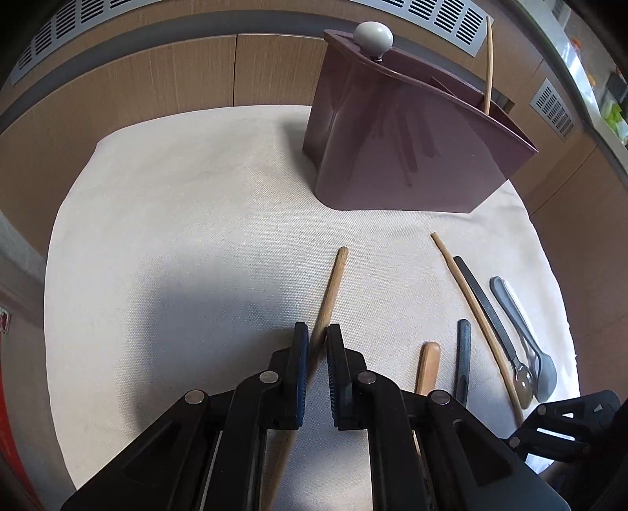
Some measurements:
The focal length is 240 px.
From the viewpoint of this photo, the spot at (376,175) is 15.5 cm away.
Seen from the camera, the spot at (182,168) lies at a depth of 17.7 cm.
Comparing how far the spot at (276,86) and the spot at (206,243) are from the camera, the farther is the spot at (276,86).
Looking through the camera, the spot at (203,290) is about 13.6 cm away.
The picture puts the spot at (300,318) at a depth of 14.0 cm.
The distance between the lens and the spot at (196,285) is 13.6 cm.
